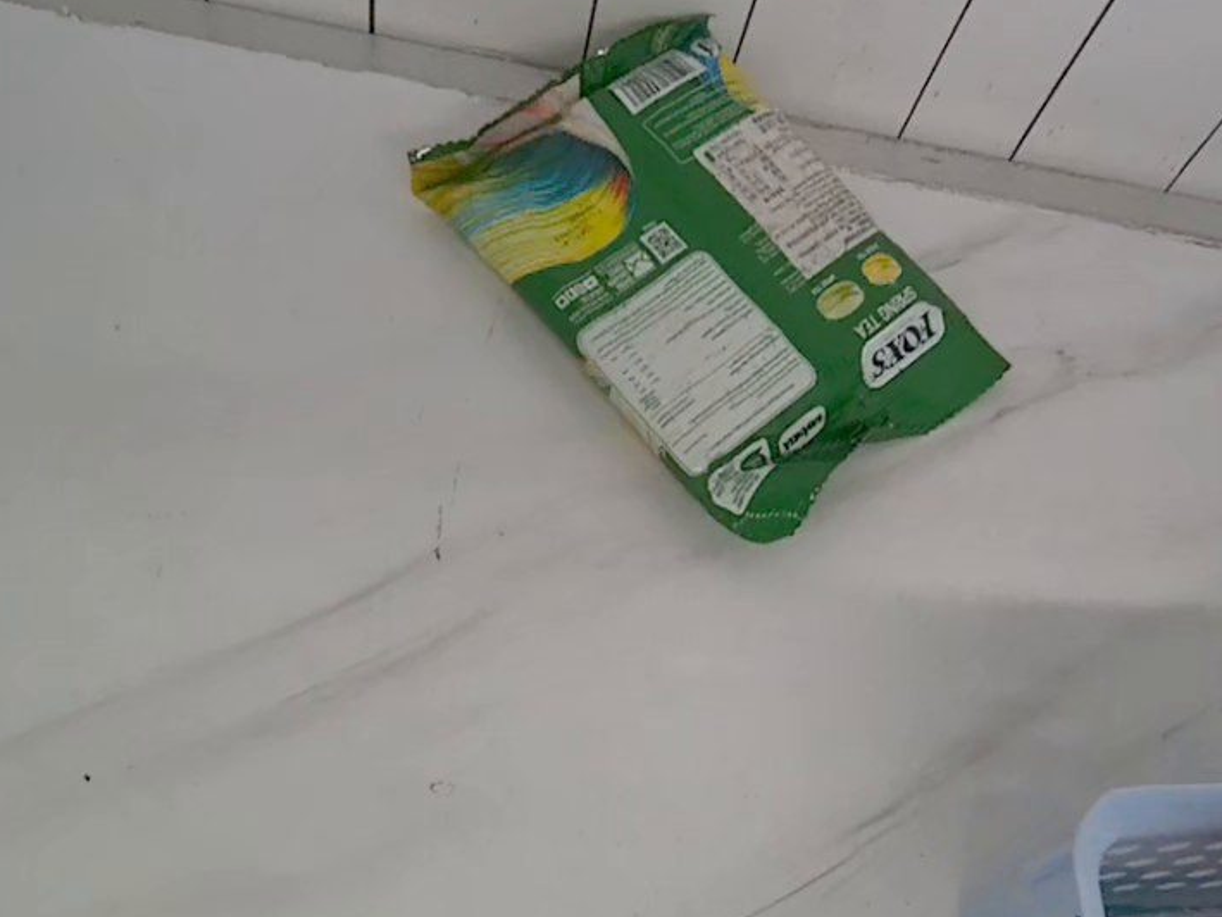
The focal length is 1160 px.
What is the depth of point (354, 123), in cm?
39.5
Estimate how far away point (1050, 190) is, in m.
0.479
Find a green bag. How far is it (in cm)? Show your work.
Position in the image: (662, 216)
Edge pixels: (544, 88), (858, 446)
Size in pixels = √((858 - 544)² + (446 - 88)²) = 476 px
Real size ≈ 15.9 cm
Distance from the camera = focal length × real size / size in pixels = 1160 × 15.9 / 476 = 38.7 cm
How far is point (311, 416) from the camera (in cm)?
35.0
